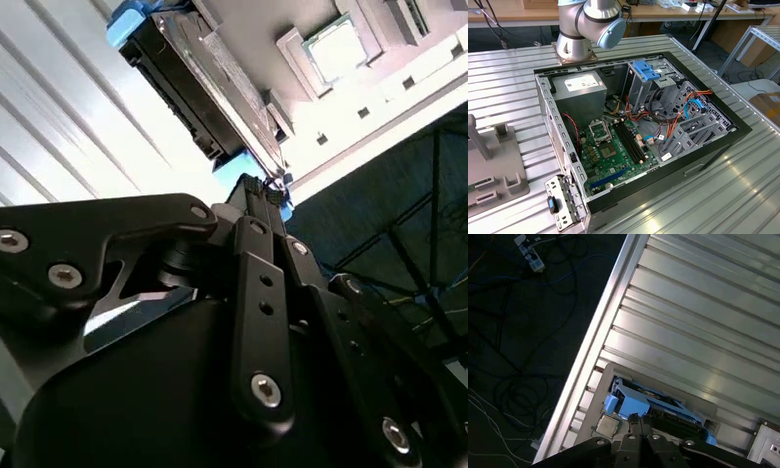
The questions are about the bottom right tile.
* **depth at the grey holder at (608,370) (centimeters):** 34
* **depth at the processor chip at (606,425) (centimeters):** 33
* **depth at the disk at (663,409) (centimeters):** 20
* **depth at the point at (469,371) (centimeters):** 114
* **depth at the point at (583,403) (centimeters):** 35
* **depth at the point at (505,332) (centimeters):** 114
